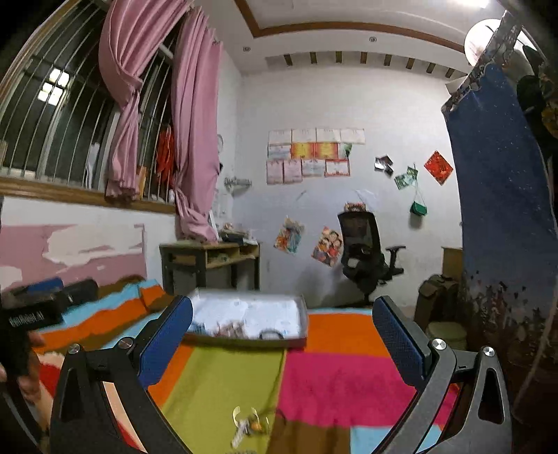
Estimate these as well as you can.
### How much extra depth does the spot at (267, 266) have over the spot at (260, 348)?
2.0m.

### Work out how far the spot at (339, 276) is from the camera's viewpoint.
2.2m.

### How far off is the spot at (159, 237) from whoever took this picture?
1.3m.

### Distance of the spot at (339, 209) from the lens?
2.2m.

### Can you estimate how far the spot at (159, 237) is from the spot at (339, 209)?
1.8m.

